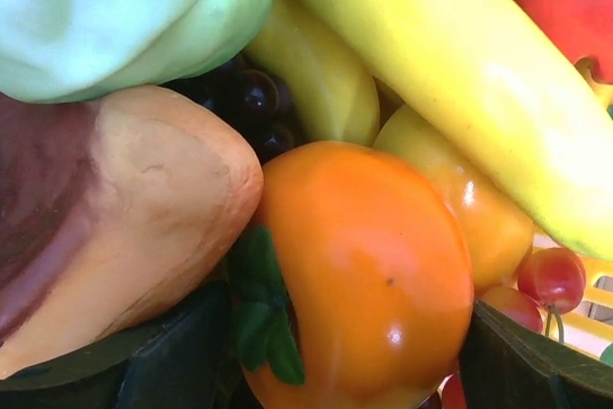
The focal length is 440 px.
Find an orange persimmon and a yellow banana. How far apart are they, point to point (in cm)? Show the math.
Orange persimmon: at (364, 283), depth ≈ 10.0 cm
Yellow banana: at (482, 91), depth ≈ 10.5 cm
Offset in the image plane ≈ 5.4 cm
Depth offset = 10.5 − 10.0 = 0.5 cm
Total distance = √(offset in the image plane² + depth offset²) = √(5.4² + 0.5²) = 5.4 cm
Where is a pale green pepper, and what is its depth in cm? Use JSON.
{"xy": [110, 24], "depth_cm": 7.5}
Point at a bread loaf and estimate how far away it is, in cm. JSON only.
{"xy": [110, 215], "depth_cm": 9.1}
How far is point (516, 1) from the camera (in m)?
0.120
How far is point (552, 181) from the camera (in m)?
0.111
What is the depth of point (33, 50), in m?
0.073
